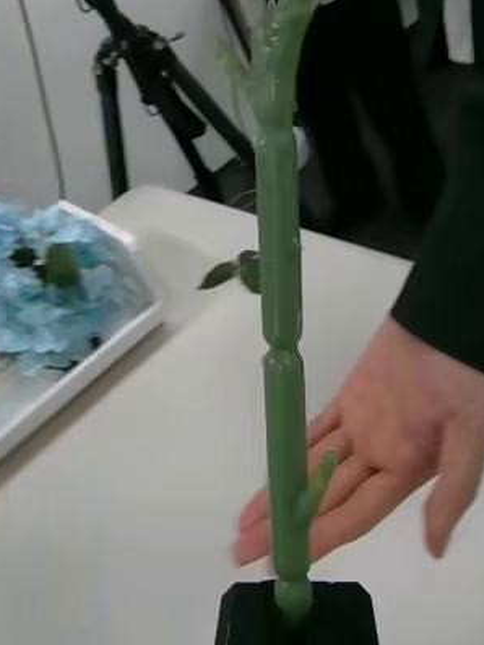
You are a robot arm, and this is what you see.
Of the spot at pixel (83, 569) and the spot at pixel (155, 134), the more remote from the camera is the spot at pixel (155, 134).
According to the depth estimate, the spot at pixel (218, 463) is 0.614 m from the camera.
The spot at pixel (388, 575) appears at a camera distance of 0.465 m.
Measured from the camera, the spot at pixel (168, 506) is 0.605 m away.
